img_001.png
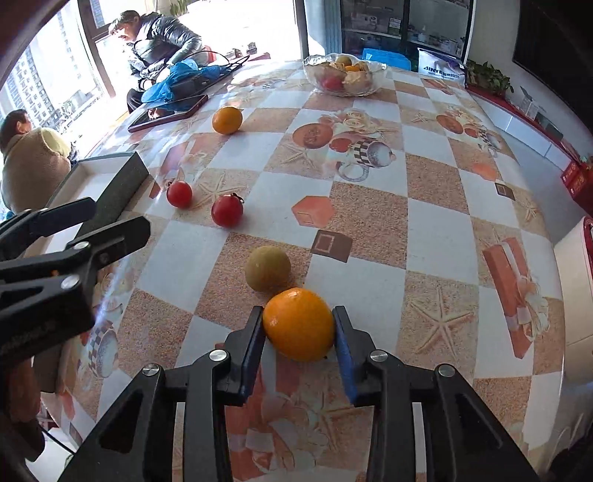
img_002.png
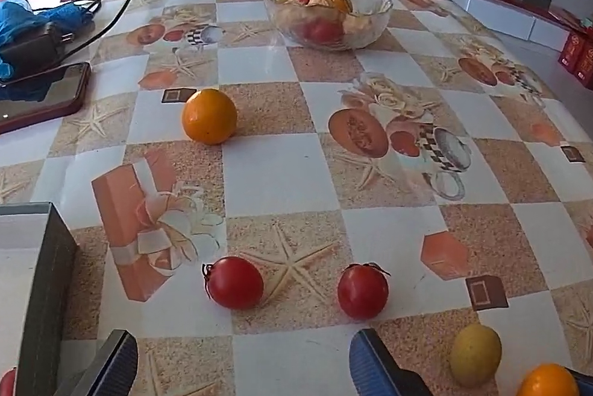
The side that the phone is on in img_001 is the left.
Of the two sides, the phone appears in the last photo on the left.
